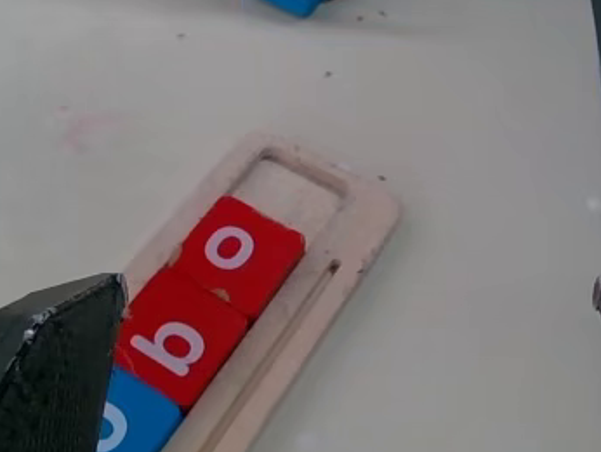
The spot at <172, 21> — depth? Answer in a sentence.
It's 27.3 cm away.
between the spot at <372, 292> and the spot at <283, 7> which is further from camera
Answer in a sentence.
I think the spot at <283, 7>.
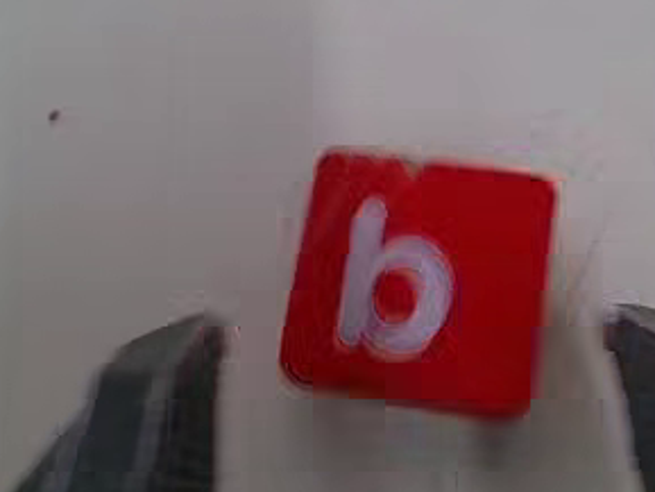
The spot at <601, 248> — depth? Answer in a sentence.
It's 12.4 cm away.
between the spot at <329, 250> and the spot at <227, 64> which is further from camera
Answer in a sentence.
I think the spot at <227, 64>.
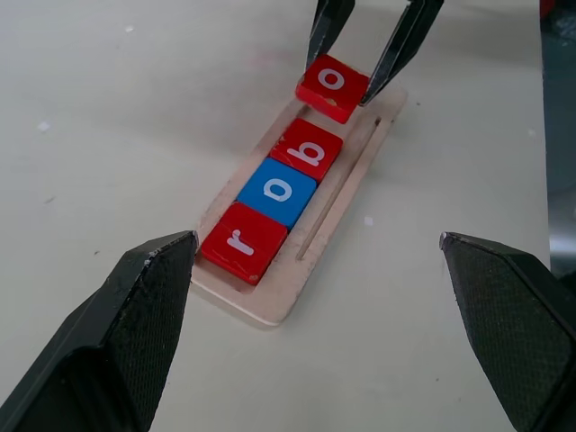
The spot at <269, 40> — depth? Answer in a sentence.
It's 24.8 cm away.
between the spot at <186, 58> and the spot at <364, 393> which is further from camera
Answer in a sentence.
I think the spot at <186, 58>.
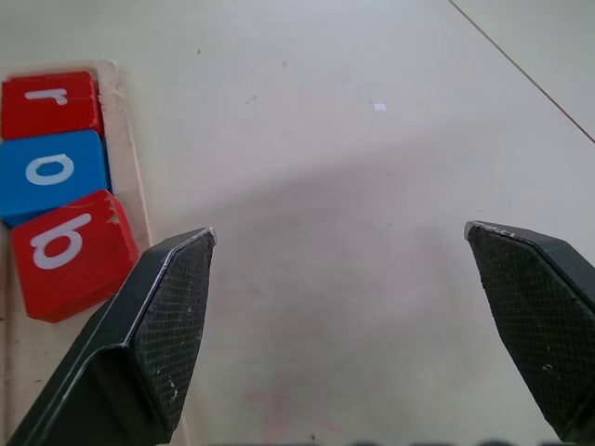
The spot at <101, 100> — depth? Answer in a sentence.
It's 14.9 cm away.
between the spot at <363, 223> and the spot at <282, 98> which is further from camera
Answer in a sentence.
I think the spot at <282, 98>.
